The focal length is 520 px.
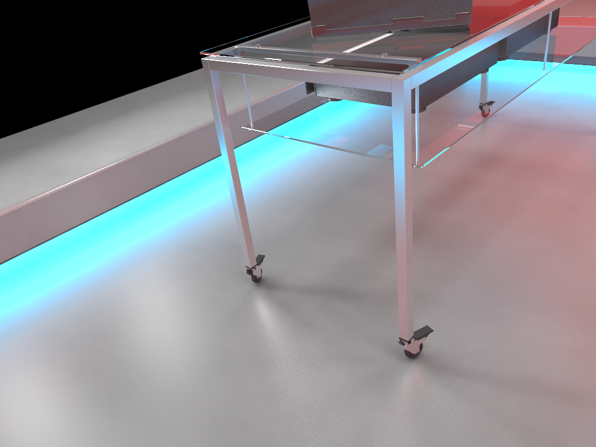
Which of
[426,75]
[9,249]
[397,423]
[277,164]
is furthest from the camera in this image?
[277,164]

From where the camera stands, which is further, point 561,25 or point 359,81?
point 561,25

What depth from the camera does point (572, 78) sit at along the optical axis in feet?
9.18

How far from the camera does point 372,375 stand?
3.94ft

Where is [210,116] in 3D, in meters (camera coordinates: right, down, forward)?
(-0.37, -0.46, 2.20)

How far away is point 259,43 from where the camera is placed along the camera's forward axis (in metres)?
1.20

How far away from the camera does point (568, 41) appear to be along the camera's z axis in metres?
1.67

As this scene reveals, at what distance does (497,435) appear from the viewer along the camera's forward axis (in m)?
1.03

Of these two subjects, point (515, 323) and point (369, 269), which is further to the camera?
point (369, 269)

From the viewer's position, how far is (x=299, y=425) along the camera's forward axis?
1107mm

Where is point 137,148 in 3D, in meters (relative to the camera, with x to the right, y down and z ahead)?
(-0.61, -0.29, 1.98)

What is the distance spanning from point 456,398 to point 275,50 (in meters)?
0.85

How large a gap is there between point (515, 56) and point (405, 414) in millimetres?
1140

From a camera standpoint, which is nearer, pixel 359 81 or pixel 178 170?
pixel 359 81

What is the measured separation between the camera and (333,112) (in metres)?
1.36

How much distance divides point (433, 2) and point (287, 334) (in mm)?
858

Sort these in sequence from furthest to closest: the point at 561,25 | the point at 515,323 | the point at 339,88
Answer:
the point at 561,25, the point at 339,88, the point at 515,323

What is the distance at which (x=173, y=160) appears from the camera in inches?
80.5

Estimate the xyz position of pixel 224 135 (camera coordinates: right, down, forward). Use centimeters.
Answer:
(-18, -22, 130)

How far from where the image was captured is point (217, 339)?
54.0 inches

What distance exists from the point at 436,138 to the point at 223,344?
2.43ft

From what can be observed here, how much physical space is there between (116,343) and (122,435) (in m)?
0.32

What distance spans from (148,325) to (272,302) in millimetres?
354
